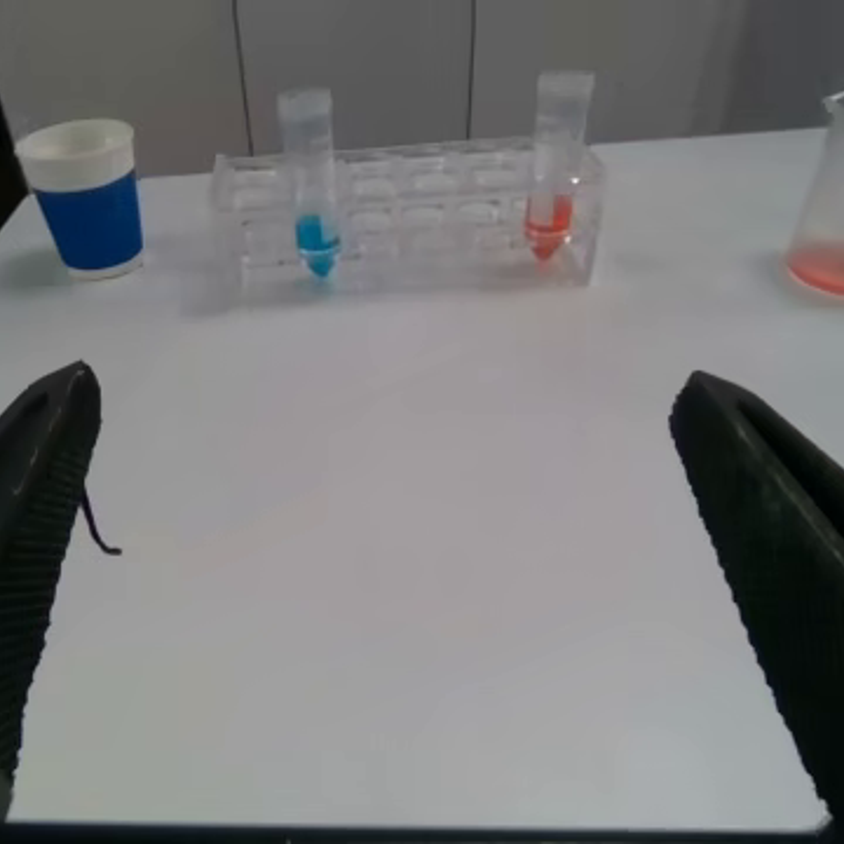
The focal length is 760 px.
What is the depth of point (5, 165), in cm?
300.0
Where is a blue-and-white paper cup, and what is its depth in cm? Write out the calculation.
Pixel: (76, 153)
Opposite edges: (73, 123), (86, 277)
Apparent size = √((86 − 73)² + (277 − 123)²) = 155 px
Physical size ≈ 10.8 cm
Depth = focal length × physical size ÷ apparent size = 760 × 10.8 ÷ 155 = 53.0 cm
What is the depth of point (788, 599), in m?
0.088
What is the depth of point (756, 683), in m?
0.266
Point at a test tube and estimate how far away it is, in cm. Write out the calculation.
Pixel: (305, 106)
Opposite edges: (303, 89), (313, 272)
Apparent size = √((313 − 303)² + (272 − 89)²) = 183 px
Physical size ≈ 10.8 cm
Depth = focal length × physical size ÷ apparent size = 760 × 10.8 ÷ 183 = 44.9 cm
